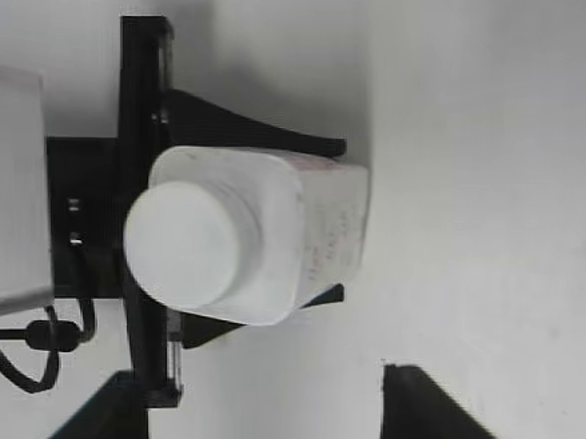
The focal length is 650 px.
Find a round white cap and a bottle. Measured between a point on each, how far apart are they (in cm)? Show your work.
Round white cap: pixel (186, 244), depth ~ 19.4 cm
Bottle: pixel (239, 234), depth ~ 18.9 cm
Difference in the image plane ~ 1.6 cm
Depth difference = 19.4 - 18.9 = 0.5 cm
Total distance = sqrt(difference in the image plane**2 + depth difference**2) = sqrt(1.6**2 + 0.5**2) = 1.7 cm
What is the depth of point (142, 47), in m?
0.26
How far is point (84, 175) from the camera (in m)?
0.24
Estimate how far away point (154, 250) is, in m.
0.20
